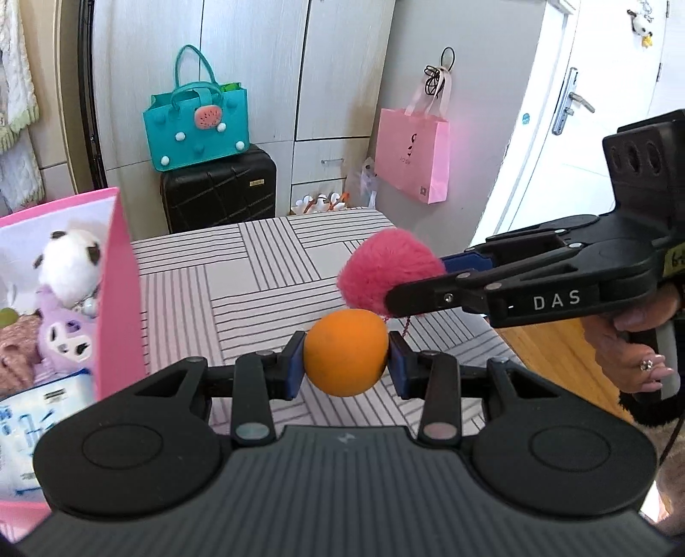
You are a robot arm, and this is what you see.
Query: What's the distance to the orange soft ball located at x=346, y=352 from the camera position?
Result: 12.8 cm.
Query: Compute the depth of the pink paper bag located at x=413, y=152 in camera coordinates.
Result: 97.2 cm.
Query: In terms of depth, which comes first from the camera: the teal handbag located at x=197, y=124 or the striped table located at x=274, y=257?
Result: The striped table.
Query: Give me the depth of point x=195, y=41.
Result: 72.3 cm.
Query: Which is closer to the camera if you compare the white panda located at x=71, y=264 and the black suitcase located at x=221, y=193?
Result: The white panda.
